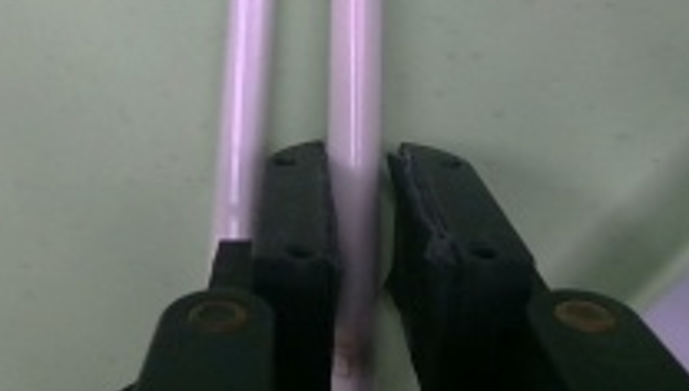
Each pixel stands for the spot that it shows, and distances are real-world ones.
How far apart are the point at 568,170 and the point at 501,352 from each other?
4.3 cm

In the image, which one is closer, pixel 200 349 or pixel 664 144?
pixel 200 349

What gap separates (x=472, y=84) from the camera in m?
0.11

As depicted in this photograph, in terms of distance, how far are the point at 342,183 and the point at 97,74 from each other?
45mm

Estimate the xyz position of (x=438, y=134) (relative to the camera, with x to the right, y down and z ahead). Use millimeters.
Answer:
(14, -9, 109)

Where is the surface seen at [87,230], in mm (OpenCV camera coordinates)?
(-41, 6, 114)

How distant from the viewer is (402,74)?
0.11 metres

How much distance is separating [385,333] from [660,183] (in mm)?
47

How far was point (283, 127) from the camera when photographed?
110 mm

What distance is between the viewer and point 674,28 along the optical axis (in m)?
0.10

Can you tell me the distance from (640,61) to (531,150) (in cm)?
2.0

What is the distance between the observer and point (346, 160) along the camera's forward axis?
0.310 feet

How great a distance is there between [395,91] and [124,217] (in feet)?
0.15

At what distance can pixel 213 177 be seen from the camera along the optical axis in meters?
0.11

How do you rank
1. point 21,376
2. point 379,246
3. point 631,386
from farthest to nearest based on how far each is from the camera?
point 21,376 > point 379,246 > point 631,386

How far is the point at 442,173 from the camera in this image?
0.09m

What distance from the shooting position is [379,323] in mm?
98

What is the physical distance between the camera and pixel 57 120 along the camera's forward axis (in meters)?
0.11

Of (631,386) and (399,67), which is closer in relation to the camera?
(631,386)

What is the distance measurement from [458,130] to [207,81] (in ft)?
0.13

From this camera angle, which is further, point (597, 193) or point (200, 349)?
point (597, 193)

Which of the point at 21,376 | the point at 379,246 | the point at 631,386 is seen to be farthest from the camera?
the point at 21,376

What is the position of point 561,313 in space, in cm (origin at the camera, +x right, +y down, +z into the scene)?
(2.1, 1.1, 7.1)
